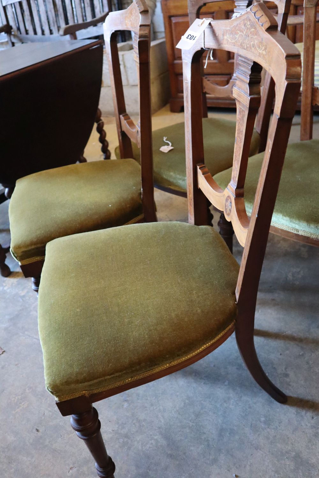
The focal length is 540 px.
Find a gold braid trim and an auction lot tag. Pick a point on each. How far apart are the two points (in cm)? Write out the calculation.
Gold braid trim: at (145, 373), depth ≈ 97.8 cm
Auction lot tag: at (193, 33), depth ≈ 106.1 cm
Offset across the image ≈ 65.2 cm
Depth offset = 106.1 - 97.8 = 8.3 cm
Distance = √(offset across the image² + depth offset²) = √(65.2² + 8.3²) = 65.7 cm
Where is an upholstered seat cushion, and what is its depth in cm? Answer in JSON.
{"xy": [131, 302], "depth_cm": 102.2}
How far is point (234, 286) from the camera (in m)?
1.063
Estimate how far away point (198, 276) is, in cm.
107.5
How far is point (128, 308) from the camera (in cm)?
101.2
